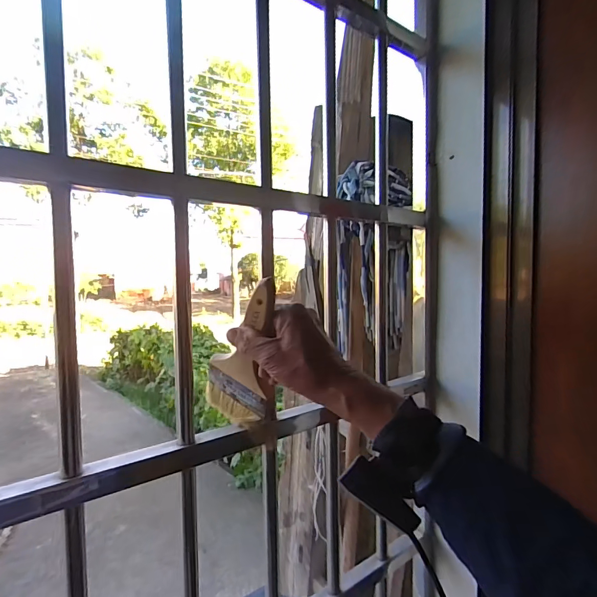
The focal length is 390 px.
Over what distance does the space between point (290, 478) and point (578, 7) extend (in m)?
1.196

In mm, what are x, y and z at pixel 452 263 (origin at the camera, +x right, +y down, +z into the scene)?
(256, -58, 648)

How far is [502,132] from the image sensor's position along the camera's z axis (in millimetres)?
556

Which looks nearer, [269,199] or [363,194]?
[269,199]

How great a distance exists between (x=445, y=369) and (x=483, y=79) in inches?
17.84

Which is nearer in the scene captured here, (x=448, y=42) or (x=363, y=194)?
(x=448, y=42)

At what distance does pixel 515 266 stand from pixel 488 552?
15.55 inches

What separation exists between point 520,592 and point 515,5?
667 mm

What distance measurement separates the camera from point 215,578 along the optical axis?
7.147ft

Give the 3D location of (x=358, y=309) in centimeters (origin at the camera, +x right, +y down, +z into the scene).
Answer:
(13.5, 2.5, 88.2)

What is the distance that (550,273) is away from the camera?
0.507 meters

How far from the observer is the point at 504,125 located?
0.552m

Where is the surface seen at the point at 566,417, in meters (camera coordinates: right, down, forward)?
(0.336, 0.149, 0.489)

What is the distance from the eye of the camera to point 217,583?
2168 mm

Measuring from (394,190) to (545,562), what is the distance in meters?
0.663

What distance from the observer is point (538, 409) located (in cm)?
52.7

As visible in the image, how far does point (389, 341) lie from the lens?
0.909 meters

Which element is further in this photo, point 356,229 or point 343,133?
point 343,133

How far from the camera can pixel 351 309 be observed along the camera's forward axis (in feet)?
2.904

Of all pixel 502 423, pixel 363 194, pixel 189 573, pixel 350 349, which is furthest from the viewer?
pixel 350 349

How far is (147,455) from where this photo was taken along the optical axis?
39.8 centimetres

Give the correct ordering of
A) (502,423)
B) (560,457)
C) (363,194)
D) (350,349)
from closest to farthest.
(560,457) < (502,423) < (363,194) < (350,349)

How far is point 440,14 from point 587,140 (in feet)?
1.142
